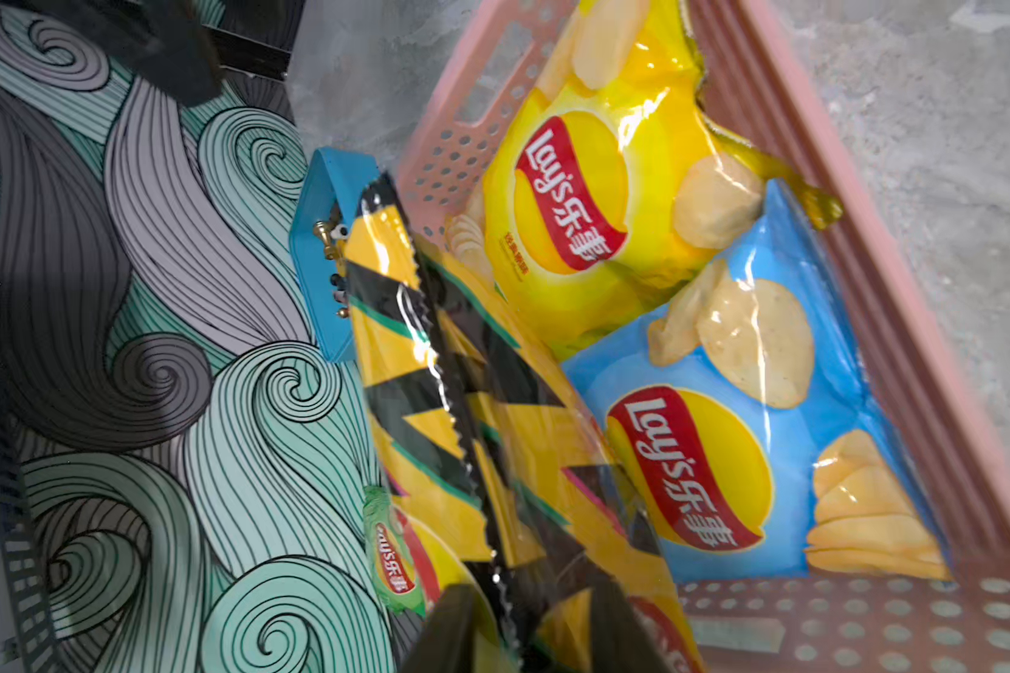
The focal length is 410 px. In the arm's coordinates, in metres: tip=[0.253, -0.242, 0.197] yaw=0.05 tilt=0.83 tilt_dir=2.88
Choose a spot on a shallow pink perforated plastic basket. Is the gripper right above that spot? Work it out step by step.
Shallow pink perforated plastic basket: at (989, 649)
Where the gripper would land: (733, 443)
Gap right in the image ≈ 0.086 m
Gap up in the image ≈ -0.050 m
Image right, in the arm's axes = (cos(yaw), sin(yaw)) = (cos(0.05), sin(0.05)) = (0.999, 0.050)
Image up, in the arm's axes = (-sin(yaw), cos(yaw)) = (-0.050, 0.999)
Move = gap right × image right + gap up × image up = 0.086 × (0.999, 0.050) + (-0.050) × (-0.050, 0.999) = (0.088, -0.046) m
New position = tip + move = (0.253, -0.242) + (0.088, -0.046) = (0.341, -0.288) m
Length of the move = √(0.088² + (-0.046)²) = 0.099 m
Lined up (within 0.02 m)? 0.099 ≥ 0.02, so no
